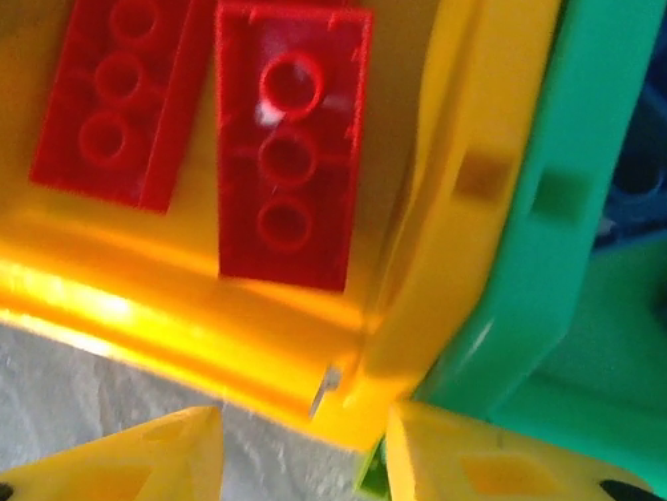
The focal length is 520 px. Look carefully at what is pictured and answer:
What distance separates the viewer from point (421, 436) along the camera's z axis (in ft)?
0.256

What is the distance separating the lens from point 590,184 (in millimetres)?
68

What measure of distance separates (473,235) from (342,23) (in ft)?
0.185

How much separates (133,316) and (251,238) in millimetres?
33

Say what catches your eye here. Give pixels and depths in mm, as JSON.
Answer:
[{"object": "teal-green bin", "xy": [564, 178], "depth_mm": 69}]

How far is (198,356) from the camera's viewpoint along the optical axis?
0.376 ft

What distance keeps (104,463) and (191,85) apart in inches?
3.94

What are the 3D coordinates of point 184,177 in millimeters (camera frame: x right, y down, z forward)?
(-43, -21, 146)

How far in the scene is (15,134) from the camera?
127 millimetres

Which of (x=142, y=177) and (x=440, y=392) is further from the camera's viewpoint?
(x=142, y=177)

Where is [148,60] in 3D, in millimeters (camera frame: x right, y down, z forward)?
(-48, -50, 131)

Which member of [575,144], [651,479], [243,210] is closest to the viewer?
[575,144]

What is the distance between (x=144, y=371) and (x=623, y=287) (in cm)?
13.7

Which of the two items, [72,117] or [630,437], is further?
[72,117]

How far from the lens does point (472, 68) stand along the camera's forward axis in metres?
0.071

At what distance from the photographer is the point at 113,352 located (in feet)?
0.393

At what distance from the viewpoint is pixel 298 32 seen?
0.105 m

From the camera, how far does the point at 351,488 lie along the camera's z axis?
0.491ft
